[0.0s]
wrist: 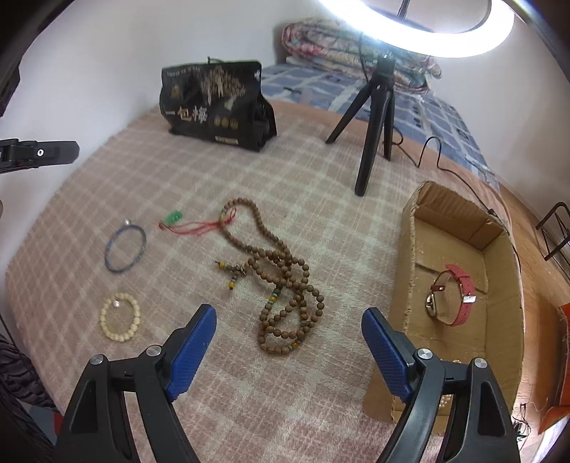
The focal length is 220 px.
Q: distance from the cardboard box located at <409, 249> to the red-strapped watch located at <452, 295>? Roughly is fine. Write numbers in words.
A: One hundred five millimetres
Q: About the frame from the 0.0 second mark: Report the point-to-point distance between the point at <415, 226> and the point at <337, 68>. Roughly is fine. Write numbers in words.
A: Nine hundred fifty millimetres
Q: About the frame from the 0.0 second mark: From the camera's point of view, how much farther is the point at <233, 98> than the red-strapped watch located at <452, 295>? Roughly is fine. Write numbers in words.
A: Sixty-seven millimetres
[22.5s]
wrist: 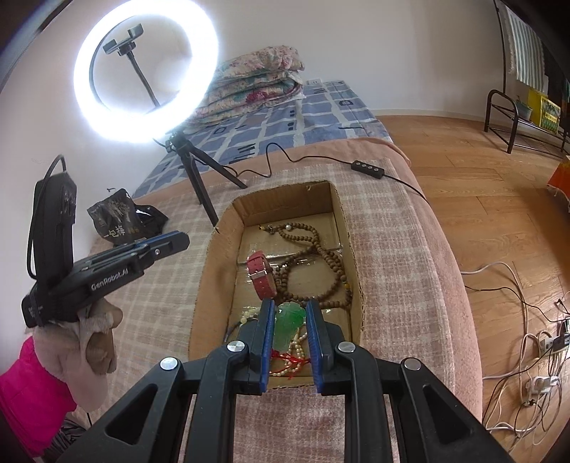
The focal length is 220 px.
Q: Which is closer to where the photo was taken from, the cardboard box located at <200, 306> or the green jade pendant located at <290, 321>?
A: The green jade pendant
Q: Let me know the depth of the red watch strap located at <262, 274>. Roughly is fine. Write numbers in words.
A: Two hundred thirty-nine millimetres
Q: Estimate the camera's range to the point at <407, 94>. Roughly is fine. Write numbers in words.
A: One thousand one hundred nineteen millimetres
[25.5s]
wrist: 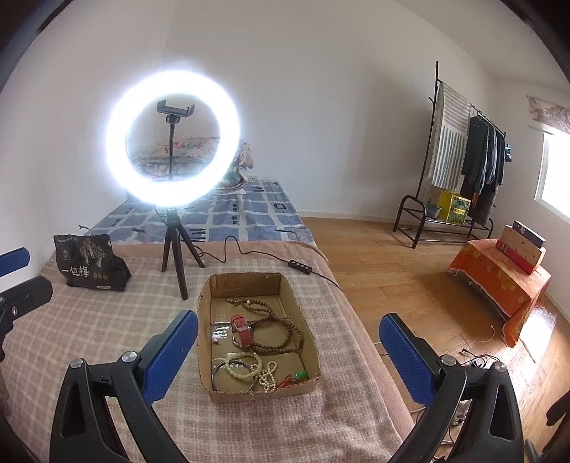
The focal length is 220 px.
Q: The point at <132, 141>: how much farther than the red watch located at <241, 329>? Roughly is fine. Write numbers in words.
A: Six hundred sixty-four millimetres
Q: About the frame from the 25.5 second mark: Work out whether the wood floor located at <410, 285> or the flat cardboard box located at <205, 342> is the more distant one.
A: The wood floor
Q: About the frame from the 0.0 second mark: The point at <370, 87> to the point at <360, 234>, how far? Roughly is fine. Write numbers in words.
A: Two hundred three millimetres
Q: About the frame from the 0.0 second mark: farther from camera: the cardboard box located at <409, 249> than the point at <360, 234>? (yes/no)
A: No
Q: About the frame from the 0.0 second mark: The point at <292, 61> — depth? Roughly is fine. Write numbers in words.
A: Seven hundred eighty-seven millimetres
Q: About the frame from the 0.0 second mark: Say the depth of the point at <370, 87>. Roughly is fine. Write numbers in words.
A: Two hundred twenty-one millimetres
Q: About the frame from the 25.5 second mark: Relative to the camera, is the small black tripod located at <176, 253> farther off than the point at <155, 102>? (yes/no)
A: Yes
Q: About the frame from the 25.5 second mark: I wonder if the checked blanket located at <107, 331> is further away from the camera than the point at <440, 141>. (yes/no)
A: No
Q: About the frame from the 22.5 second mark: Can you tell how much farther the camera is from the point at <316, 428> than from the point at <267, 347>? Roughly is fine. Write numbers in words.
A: Eighty-six millimetres
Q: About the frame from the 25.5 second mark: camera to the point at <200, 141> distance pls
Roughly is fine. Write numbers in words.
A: One thousand fifty-four millimetres
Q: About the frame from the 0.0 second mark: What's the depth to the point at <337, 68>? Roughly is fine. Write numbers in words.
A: Seven hundred forty-seven millimetres
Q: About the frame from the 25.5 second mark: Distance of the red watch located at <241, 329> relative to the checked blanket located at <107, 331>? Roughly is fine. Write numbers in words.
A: Three hundred millimetres
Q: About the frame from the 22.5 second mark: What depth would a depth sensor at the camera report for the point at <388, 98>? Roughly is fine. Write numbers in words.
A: One thousand one hundred eighty-seven millimetres
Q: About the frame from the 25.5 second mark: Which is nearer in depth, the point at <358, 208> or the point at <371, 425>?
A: The point at <371, 425>
